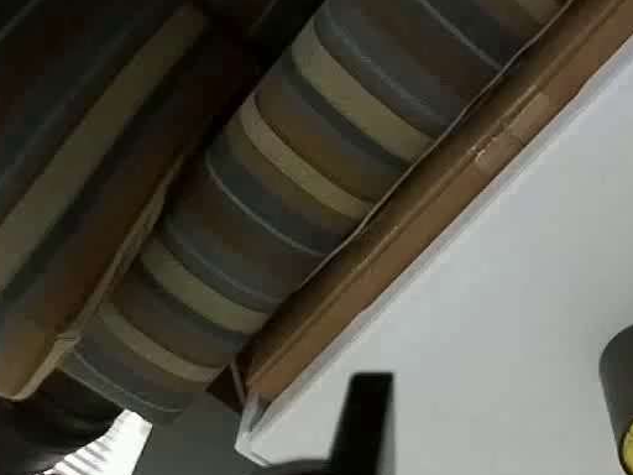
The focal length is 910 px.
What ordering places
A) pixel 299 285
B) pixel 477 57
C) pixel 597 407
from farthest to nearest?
pixel 299 285
pixel 597 407
pixel 477 57

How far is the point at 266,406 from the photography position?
786mm

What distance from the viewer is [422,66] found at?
66.1 cm

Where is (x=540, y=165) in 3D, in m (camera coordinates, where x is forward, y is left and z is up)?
(0.631, -0.158, 0.052)

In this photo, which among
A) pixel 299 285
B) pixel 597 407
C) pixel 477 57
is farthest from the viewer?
pixel 299 285

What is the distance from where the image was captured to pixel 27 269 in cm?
73.8

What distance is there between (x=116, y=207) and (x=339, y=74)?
0.207 meters

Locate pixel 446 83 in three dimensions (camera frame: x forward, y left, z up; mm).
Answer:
(668, -96, 113)

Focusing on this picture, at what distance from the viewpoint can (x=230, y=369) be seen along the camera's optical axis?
0.848 metres

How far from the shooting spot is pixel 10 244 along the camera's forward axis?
733 millimetres

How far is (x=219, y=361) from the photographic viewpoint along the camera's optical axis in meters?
0.813

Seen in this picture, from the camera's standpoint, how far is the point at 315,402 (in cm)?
75.0

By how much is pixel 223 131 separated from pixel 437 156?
171 millimetres

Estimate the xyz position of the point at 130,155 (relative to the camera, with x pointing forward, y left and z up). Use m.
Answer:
(0.751, 0.141, 0.063)

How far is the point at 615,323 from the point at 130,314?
15.61 inches

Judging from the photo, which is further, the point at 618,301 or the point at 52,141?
the point at 52,141

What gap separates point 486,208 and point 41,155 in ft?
1.106

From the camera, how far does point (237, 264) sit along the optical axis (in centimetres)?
75.3

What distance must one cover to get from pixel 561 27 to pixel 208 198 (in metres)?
0.304

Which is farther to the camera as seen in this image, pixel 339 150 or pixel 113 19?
pixel 113 19

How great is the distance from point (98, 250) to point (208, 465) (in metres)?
0.668

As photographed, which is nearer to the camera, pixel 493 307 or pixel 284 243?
pixel 493 307

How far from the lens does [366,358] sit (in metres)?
0.721
